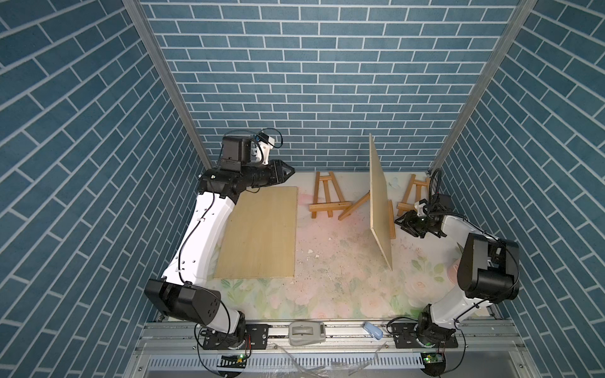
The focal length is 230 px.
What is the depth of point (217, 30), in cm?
77.5
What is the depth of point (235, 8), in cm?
72.8
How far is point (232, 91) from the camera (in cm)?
93.5
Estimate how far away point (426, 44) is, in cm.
81.0
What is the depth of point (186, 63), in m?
0.847
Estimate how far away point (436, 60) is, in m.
0.849
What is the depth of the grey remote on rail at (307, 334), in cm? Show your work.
Actual size ≈ 7.7 cm
Edge pixels: (307, 321), (307, 346)
Size in pixels = 346 - 321 = 25 px
Depth = focal length · actual size / size in pixels = 230 · 7.7 / 25 = 70.8 cm
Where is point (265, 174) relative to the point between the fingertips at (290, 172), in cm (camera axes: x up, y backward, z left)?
-1.4, 10.2, 5.6
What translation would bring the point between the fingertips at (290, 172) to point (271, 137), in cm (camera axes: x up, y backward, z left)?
9.5, 5.6, 5.0
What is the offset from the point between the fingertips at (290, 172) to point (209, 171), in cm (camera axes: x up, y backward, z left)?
-1.7, 21.6, 15.4
